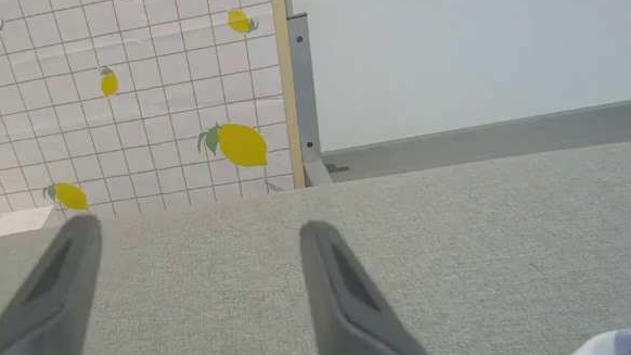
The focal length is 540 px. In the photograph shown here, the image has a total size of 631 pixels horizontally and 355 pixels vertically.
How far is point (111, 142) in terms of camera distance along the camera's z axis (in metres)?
0.836

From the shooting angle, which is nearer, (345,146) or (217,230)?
(217,230)

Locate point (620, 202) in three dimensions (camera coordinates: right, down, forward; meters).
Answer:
(0.188, 0.016, 0.390)

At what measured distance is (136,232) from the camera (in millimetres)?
394

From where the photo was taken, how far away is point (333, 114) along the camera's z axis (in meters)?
1.068

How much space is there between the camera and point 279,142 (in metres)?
0.880

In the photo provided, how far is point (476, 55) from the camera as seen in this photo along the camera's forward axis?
1.065 metres

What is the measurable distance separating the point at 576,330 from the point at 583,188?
0.145 metres

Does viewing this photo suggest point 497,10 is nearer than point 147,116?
No

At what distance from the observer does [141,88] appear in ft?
2.639

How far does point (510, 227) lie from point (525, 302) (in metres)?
0.071

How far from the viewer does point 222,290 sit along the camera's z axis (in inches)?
12.90

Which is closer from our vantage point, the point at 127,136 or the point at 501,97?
the point at 127,136

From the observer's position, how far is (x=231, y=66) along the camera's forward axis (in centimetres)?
81.2

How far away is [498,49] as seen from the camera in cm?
106.6

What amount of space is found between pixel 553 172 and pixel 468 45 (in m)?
0.665

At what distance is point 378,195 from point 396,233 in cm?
5.5

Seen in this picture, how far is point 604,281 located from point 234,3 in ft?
1.987

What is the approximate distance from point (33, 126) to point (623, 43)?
1.051 metres

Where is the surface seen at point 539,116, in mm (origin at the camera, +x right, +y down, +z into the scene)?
(412, -115, 1142)

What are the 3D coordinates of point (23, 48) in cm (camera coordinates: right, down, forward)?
(-44.1, -20.1, 74.4)

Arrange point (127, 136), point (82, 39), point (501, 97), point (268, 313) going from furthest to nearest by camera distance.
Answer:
point (501, 97) → point (127, 136) → point (82, 39) → point (268, 313)

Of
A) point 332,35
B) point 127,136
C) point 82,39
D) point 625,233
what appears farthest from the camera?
point 332,35
